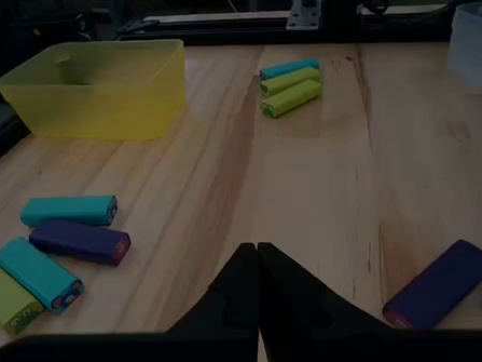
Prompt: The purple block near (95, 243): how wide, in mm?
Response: Approx. 25 millimeters.

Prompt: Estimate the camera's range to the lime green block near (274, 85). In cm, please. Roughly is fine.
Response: Approx. 41 centimeters.

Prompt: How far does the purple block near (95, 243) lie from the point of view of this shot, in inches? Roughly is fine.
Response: Approx. 10 inches.

